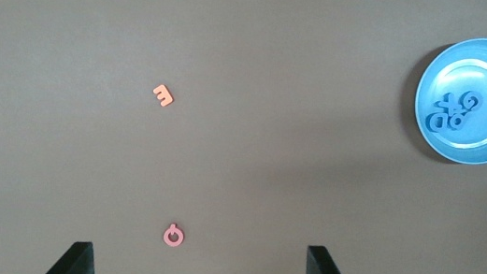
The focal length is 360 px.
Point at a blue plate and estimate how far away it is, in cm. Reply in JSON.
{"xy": [468, 88], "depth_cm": 58.5}
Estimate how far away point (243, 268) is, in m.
0.624
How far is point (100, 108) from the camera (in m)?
0.599
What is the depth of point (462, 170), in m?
0.605
